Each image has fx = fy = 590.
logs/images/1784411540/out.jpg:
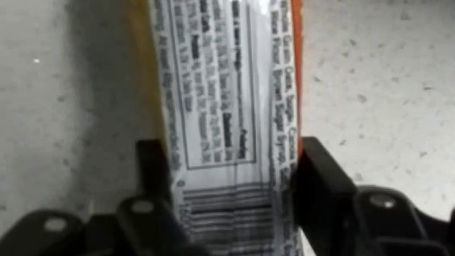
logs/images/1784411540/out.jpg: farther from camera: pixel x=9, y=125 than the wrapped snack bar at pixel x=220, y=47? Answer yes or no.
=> yes
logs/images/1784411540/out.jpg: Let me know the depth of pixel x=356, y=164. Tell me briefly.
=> 21.3 centimetres from the camera.
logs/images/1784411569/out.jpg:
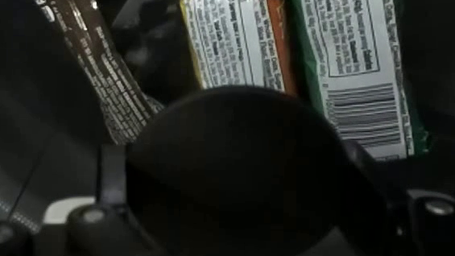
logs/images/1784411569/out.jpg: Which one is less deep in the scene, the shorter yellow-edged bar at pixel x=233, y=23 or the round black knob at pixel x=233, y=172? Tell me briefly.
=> Going with the round black knob.
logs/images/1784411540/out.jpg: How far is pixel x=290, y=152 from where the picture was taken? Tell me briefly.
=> About 15.9 centimetres from the camera.
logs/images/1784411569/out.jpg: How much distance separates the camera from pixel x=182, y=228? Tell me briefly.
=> Approximately 16.0 centimetres.
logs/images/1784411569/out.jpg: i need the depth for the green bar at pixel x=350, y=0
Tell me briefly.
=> 23.2 centimetres from the camera.
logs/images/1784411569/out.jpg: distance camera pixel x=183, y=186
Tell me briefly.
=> Looks like 15.8 centimetres.
